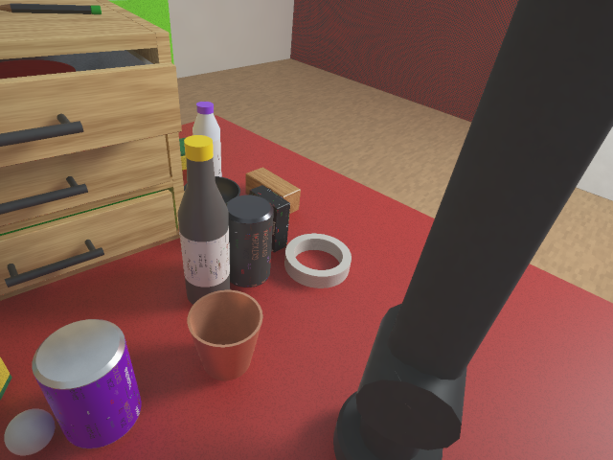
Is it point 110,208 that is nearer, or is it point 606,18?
point 606,18

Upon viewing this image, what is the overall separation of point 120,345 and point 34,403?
15.4 centimetres

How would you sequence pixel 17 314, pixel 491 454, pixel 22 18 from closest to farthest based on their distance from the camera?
pixel 491 454 → pixel 22 18 → pixel 17 314

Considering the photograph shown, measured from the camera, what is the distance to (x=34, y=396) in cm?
43.5

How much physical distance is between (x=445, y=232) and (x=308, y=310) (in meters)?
0.354

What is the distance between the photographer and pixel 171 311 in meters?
0.544

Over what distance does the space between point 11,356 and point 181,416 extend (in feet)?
0.710

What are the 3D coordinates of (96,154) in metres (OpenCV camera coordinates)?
(-0.259, -0.092, 0.502)

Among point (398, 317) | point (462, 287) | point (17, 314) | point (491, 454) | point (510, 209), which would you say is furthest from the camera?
point (17, 314)

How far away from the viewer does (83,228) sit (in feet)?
1.776

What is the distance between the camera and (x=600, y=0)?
155 millimetres

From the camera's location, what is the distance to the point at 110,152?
1.680 feet

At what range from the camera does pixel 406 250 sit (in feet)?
2.295

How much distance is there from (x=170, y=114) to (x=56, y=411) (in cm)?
32.4

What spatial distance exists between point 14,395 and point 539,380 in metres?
0.608

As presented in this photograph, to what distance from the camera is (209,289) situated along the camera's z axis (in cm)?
53.6

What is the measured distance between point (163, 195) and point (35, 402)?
0.295 m

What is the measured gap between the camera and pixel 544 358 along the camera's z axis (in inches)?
21.28

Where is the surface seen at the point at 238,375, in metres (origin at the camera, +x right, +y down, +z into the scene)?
(-0.079, 0.167, 0.471)

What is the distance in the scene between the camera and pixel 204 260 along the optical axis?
50.4cm

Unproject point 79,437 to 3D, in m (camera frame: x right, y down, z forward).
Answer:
(-0.213, 0.194, 0.382)

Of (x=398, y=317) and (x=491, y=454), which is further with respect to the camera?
(x=491, y=454)

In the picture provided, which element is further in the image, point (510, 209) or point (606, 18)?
point (510, 209)
